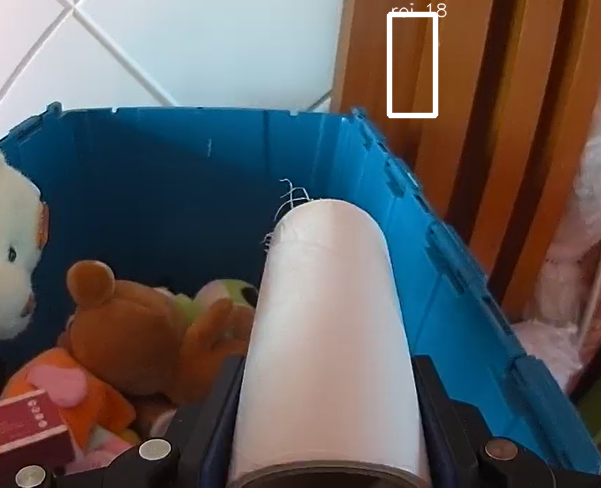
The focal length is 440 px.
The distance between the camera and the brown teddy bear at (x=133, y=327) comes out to 12.8 inches.
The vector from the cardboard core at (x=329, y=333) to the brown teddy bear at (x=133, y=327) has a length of 10.6 inches.
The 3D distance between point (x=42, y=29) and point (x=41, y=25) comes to 0.3 inches.
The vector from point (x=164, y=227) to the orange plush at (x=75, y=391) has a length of 12.7 inches.
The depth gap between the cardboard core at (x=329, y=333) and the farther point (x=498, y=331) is 3.1 inches.
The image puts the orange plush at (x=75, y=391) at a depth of 10.6 inches.
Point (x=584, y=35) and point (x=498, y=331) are 26.6 inches apart.
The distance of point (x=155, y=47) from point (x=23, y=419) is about 23.2 inches.
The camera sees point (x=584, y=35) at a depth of 22.2 inches.
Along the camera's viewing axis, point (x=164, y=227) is 22.3 inches out.
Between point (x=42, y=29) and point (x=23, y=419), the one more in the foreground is point (x=23, y=419).
